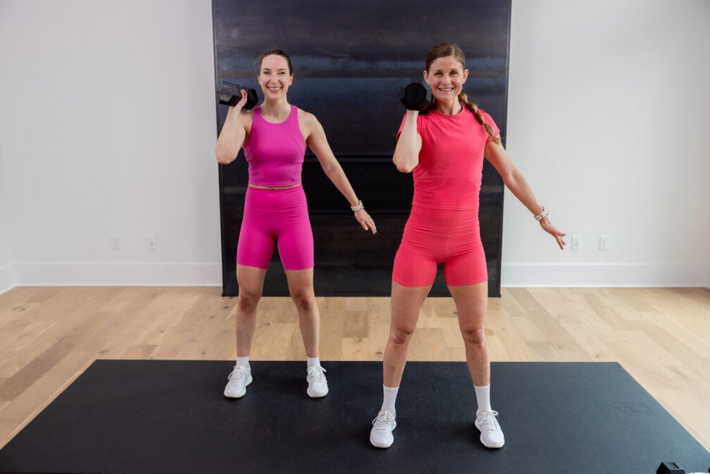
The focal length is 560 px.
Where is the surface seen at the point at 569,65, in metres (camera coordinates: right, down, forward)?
(1.58, -1.27, 4.14)

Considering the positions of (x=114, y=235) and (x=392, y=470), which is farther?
(x=114, y=235)

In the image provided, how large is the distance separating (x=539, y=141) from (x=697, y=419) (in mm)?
2375

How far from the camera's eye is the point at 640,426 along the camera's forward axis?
230 cm

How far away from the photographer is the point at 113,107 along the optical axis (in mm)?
4190

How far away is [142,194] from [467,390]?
2937mm

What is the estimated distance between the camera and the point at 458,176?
6.59 feet

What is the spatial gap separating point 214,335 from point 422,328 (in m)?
1.27

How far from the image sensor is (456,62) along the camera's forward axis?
1.93 m

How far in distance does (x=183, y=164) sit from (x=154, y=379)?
2.00 meters

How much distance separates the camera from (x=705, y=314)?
3.74 meters

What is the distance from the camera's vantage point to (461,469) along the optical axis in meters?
2.02

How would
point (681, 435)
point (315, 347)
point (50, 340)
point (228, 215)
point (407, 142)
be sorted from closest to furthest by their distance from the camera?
1. point (407, 142)
2. point (681, 435)
3. point (315, 347)
4. point (50, 340)
5. point (228, 215)

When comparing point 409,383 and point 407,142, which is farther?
point 409,383

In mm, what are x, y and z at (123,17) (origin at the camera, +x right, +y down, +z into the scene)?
(-1686, -1597, 4076)

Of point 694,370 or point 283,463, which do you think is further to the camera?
point 694,370

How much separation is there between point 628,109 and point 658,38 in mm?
538

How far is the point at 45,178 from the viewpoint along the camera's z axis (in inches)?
169

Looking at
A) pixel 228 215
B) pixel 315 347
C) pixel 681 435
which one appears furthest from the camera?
pixel 228 215

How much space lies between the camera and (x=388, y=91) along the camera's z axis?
397 centimetres

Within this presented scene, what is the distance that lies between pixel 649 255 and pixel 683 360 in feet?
5.18

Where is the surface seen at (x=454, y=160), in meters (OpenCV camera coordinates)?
(0.35, -0.27, 1.99)

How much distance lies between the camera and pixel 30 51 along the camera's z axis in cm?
412
